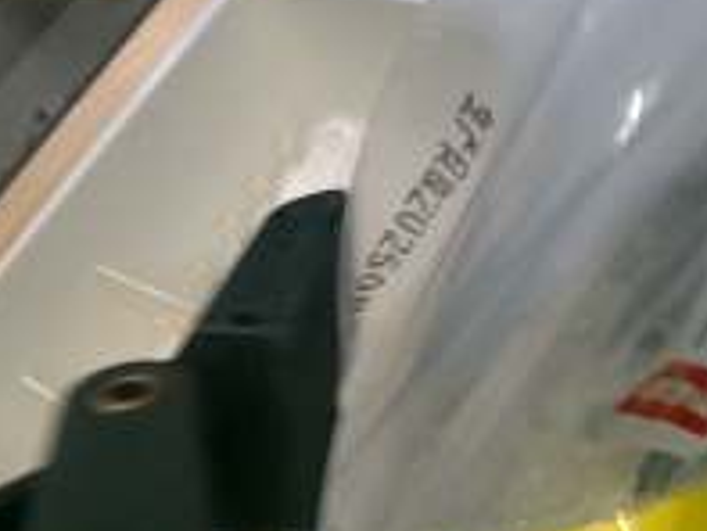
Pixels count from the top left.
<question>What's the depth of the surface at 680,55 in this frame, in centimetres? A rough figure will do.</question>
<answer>10 centimetres, roughly.</answer>
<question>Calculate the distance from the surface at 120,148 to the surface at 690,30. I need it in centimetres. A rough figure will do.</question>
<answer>Around 26 centimetres.</answer>
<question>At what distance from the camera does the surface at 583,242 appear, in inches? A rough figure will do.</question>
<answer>It's 4 inches away.</answer>
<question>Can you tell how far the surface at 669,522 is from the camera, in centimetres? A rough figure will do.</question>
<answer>25 centimetres.</answer>
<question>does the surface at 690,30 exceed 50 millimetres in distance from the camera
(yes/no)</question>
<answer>yes</answer>
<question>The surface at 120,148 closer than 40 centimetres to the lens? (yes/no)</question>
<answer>yes</answer>
